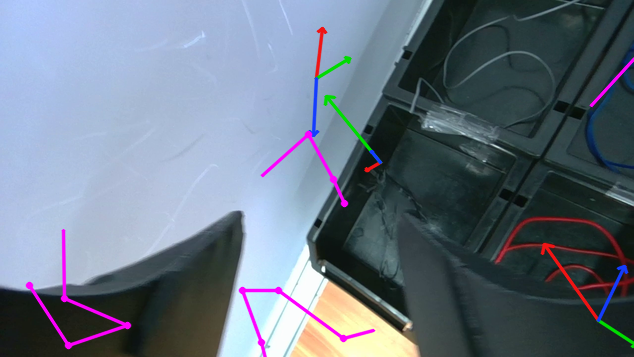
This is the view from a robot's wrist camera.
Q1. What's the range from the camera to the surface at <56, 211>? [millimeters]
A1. 156 mm

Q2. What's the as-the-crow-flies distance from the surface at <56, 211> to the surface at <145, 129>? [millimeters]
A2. 58 mm

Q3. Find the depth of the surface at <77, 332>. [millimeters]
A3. 52 mm

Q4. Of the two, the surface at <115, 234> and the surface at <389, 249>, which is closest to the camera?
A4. The surface at <115, 234>

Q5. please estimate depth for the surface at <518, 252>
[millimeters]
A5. 276 mm

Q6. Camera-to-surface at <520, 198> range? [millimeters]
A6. 213 mm

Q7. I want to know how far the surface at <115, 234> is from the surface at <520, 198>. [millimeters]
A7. 256 mm

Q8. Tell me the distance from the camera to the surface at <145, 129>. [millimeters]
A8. 175 mm

